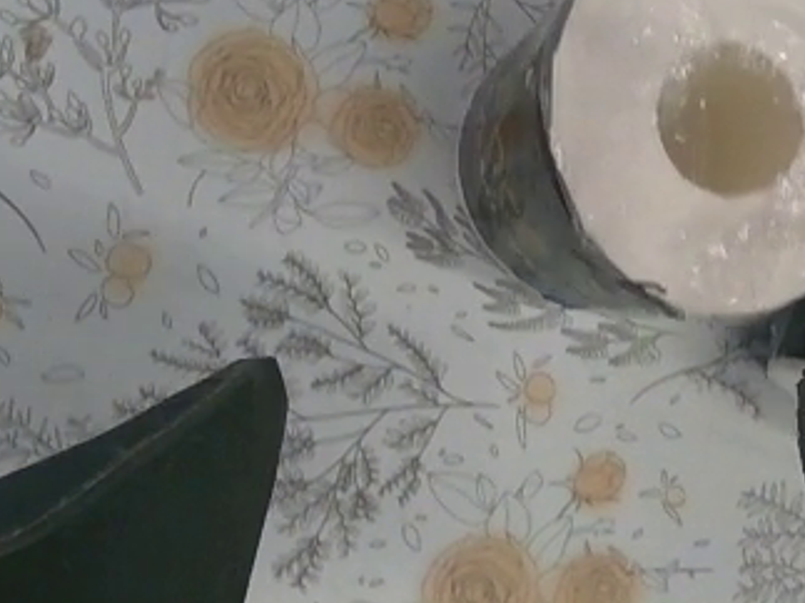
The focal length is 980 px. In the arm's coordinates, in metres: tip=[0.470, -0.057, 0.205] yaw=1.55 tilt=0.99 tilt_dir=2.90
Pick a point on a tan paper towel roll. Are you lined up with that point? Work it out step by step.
Tan paper towel roll: pixel (684, 148)
Going straight down, the gripper lands at: (371, 361)
Error right in the image: about 0.060 m
Error up in the image: about 0.054 m
Image right, in the arm's axes = (cos(yaw), sin(yaw)) = (cos(1.55), sin(1.55)) = (0.021, 1.000)
Image up, in the arm's axes = (-sin(yaw), cos(yaw)) = (-1.000, 0.021)
Move = error right * image right + error up * image up = 0.060 * (0.021, 1.000) + 0.054 * (-1.000, 0.021) = (-0.053, 0.061) m
Goal = tip + move = (0.470, -0.057) + (-0.053, 0.061) = (0.417, 0.004) m
Distance to move = sqrt((-0.053)^2 + 0.061^2) = 0.081 m
Lined up (within 0.02 m)? 0.081 >= 0.02, so no
